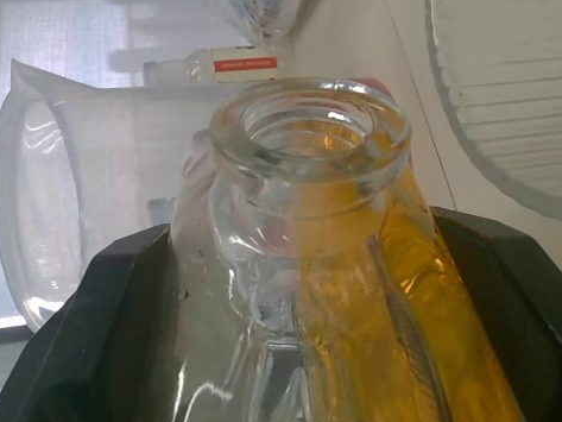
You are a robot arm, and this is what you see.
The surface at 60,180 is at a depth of 27.3 cm.
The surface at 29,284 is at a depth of 27.9 cm.
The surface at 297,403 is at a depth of 6.9 cm.
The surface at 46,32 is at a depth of 78.2 cm.
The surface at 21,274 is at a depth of 27.4 cm.
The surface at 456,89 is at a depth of 8.6 cm.
